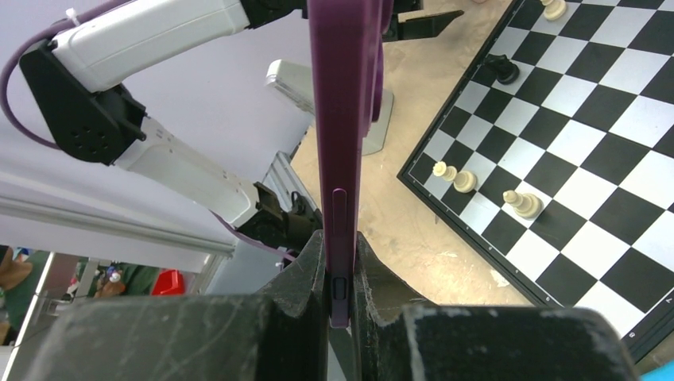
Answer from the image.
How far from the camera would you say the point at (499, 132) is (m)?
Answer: The point at (499, 132) appears at a camera distance of 0.381 m.
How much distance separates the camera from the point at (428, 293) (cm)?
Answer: The distance between the lens and the point at (428, 293) is 41.7 cm.
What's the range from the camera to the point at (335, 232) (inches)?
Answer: From the viewpoint of this photo, the point at (335, 232) is 3.5 in away.
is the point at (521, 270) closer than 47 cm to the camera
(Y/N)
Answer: Y.
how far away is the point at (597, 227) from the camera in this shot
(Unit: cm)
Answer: Seen from the camera, the point at (597, 227) lies at a depth of 28.5 cm.
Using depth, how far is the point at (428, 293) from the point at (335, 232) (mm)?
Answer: The distance of the point at (428, 293) from the point at (335, 232) is about 361 mm.
